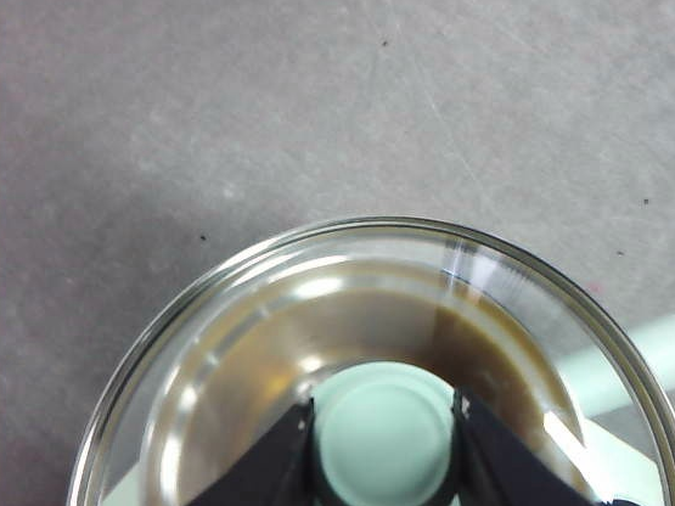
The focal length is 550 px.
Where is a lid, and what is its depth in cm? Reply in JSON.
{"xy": [444, 302], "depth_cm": 17.1}
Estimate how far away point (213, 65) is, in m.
0.439
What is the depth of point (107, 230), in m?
0.375
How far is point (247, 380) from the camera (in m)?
0.160
